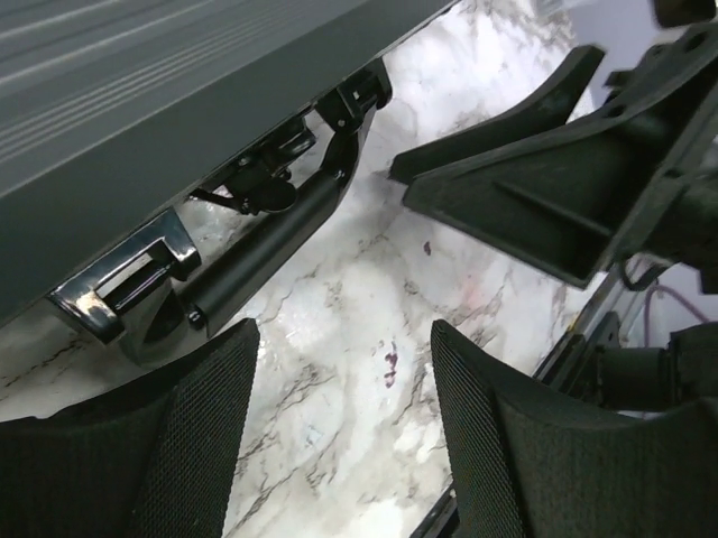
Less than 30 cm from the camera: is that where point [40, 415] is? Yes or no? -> Yes.
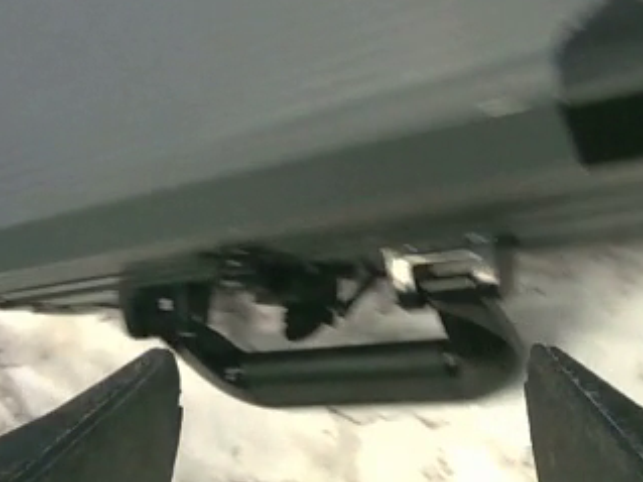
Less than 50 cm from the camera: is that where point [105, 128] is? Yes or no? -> Yes.
